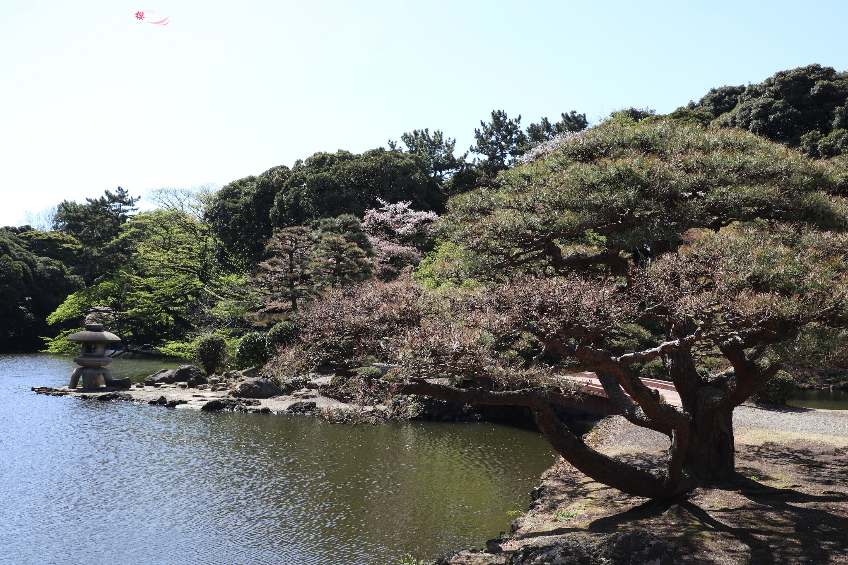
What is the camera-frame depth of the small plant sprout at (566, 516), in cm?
606.6
